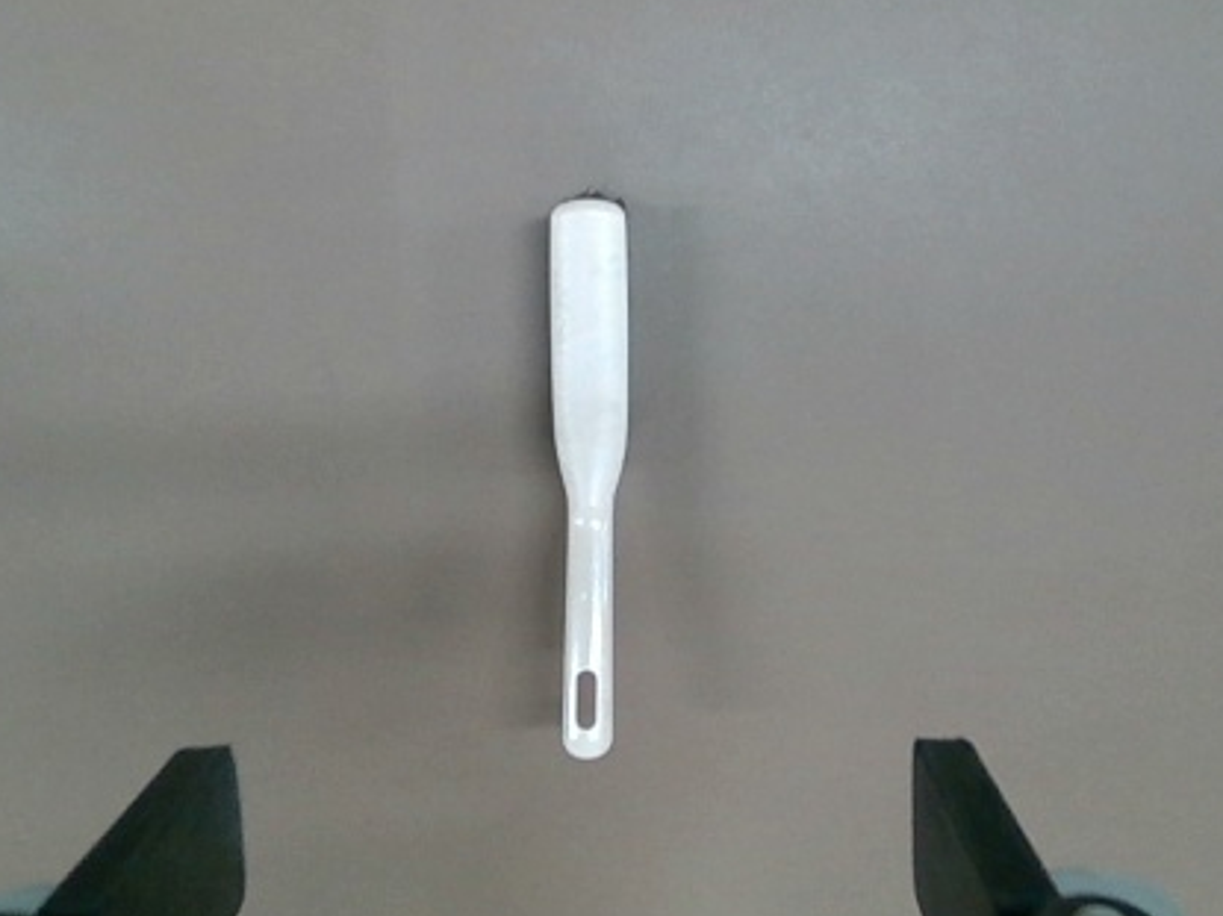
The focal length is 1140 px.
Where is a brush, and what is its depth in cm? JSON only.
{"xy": [582, 434], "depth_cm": 58.7}
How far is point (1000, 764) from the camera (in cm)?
65.2
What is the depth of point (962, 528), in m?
0.64
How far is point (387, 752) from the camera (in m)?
0.65
